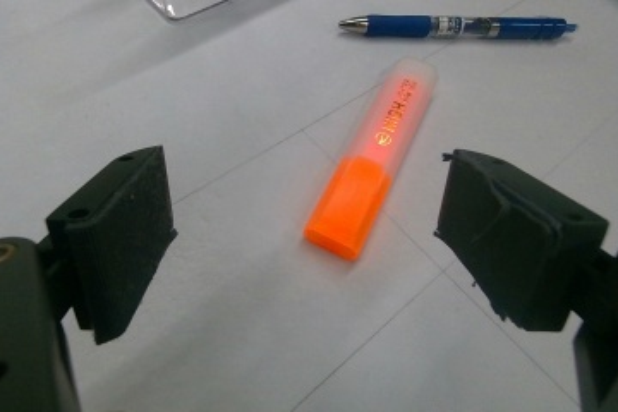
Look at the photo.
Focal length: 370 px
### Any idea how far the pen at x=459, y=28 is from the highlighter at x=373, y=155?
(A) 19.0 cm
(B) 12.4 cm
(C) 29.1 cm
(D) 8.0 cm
(B)

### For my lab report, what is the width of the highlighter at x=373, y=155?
2.3 cm

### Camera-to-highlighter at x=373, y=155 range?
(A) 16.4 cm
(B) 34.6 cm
(A)

